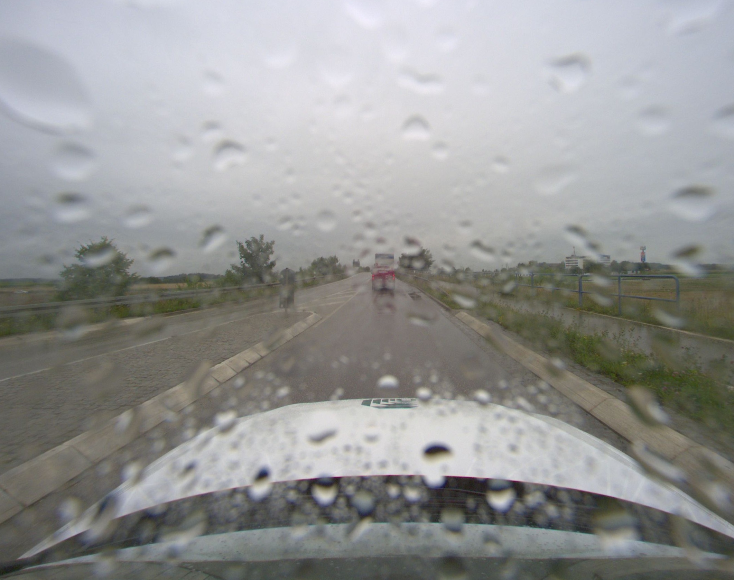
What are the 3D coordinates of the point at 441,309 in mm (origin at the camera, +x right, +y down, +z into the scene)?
(3097, 767, 13668)

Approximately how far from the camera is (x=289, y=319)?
10350mm

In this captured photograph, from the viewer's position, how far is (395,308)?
2562cm

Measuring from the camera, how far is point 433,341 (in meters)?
7.48

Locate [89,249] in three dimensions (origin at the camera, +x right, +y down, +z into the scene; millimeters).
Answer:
(-14019, -2052, 17792)

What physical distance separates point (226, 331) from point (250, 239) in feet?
87.7

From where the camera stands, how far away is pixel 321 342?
25.5 ft

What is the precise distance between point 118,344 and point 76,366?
308cm

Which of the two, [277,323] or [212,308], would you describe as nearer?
[277,323]

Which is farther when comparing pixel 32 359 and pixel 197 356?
pixel 32 359

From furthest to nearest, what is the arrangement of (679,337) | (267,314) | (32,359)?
(267,314)
(32,359)
(679,337)

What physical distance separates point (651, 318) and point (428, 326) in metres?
5.64

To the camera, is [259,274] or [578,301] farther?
[259,274]

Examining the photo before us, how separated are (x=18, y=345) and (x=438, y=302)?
1417 centimetres

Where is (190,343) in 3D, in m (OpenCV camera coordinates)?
(-3.51, 1.04, 7.02)

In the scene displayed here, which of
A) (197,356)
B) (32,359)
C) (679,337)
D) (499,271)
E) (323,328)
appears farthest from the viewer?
(499,271)

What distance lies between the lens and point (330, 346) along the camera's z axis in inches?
289

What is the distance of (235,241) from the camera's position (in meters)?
31.8

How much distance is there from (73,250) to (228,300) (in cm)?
767

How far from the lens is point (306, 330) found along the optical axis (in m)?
9.37

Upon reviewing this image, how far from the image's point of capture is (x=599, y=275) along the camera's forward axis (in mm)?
10323

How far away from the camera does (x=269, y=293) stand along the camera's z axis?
2353cm

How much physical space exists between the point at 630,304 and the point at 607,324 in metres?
3.42
